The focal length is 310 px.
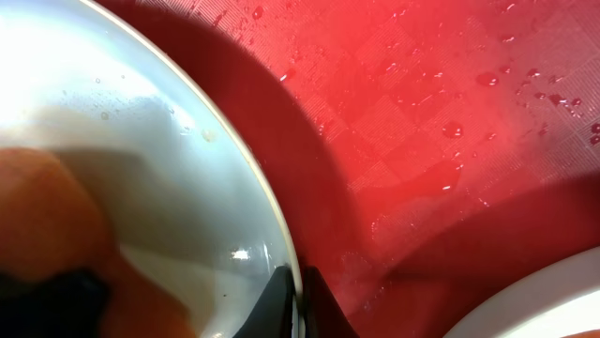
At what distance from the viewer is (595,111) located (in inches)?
2.80

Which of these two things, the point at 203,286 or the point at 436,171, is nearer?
the point at 436,171

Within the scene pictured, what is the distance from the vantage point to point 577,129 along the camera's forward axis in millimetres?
73

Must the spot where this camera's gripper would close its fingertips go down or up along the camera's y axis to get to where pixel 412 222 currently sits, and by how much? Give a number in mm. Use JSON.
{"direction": "up", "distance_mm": 19}

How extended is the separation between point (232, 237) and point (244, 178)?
0.067 ft

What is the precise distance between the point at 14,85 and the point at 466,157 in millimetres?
134

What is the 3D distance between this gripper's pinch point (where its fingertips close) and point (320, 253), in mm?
11

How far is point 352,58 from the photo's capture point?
3.02 inches

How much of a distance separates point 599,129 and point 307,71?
0.072 meters

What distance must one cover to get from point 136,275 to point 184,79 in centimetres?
7.2

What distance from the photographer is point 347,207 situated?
0.296 ft

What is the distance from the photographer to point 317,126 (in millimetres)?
84

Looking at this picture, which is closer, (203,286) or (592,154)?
(592,154)

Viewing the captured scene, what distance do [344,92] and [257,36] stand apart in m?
0.027

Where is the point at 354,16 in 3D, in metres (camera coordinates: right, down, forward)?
(0.014, -0.037, 0.073)

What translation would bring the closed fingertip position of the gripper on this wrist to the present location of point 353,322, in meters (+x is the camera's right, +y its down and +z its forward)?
(0.020, 0.018, 0.009)

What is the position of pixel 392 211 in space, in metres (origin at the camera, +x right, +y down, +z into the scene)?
(0.028, 0.013, 0.088)

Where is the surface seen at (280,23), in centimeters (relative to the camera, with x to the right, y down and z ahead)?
(-0.4, -3.6, 7.7)

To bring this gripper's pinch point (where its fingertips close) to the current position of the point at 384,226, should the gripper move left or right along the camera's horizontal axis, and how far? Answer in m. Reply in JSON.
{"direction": "right", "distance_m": 0.026}

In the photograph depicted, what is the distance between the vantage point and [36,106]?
93mm

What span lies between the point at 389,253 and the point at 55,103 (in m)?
0.111

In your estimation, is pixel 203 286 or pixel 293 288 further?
pixel 203 286

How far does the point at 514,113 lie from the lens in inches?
2.92

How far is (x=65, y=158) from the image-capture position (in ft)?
0.321

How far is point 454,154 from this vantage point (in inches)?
3.15
